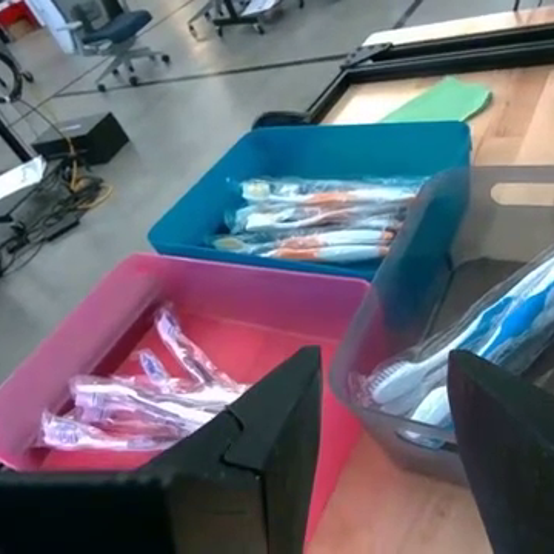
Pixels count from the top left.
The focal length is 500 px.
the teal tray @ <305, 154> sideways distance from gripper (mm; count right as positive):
-48
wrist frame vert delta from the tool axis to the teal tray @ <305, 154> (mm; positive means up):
+2
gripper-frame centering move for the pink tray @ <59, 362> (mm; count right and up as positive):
(-233, -138)
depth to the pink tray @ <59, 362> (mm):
391
